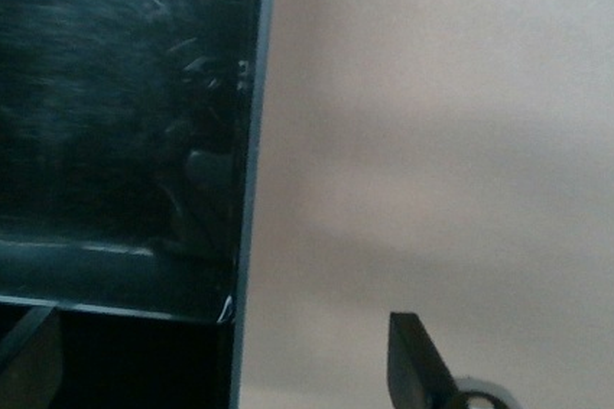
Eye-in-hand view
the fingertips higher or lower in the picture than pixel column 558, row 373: higher
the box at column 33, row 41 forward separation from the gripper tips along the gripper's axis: 15.3 cm
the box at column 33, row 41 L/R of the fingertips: left
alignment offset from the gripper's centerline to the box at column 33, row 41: 11.5 cm to the left; 8.7 cm up
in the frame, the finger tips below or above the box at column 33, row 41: below
